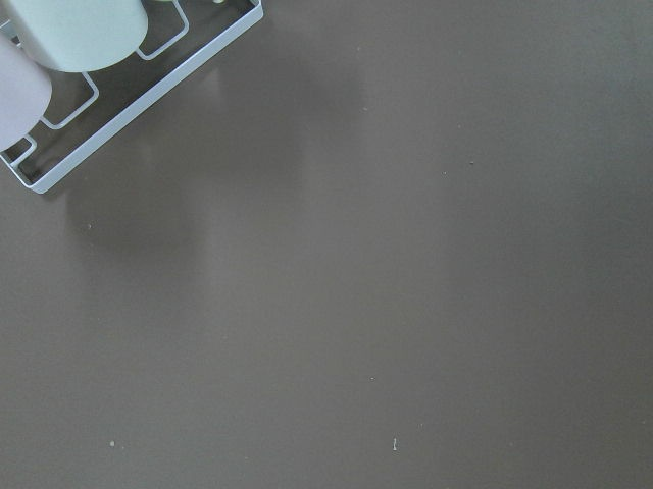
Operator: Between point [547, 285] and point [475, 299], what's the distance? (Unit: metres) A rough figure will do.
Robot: Roughly 0.05 metres.
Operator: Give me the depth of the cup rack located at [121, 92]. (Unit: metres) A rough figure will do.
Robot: Roughly 0.37 metres.
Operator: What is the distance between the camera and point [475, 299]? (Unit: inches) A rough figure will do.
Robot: Roughly 13 inches.
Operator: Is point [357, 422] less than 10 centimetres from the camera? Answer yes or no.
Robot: No.
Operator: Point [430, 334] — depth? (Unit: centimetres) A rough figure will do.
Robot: Roughly 33 centimetres.
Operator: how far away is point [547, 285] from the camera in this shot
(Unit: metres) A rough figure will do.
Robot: Roughly 0.33 metres.
